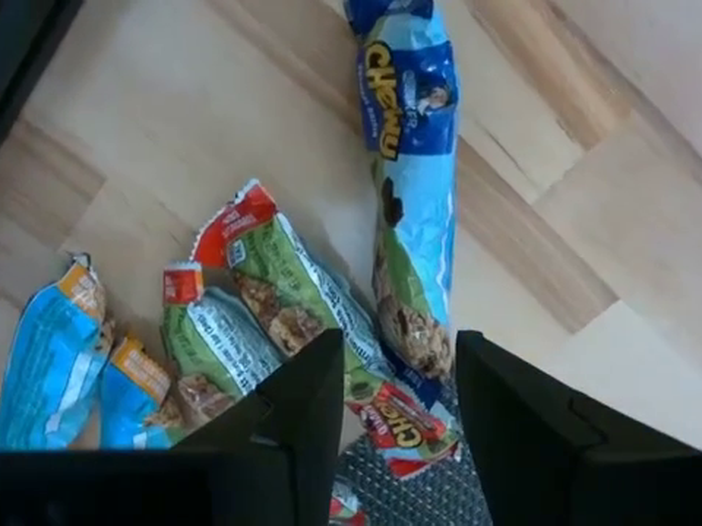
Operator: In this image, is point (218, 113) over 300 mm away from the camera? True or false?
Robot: False
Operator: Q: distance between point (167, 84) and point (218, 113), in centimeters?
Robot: 1.8 cm
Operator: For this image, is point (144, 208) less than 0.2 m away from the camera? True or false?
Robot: True
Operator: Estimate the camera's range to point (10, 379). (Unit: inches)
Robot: 6.7 in
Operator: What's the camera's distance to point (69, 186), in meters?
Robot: 0.169 m
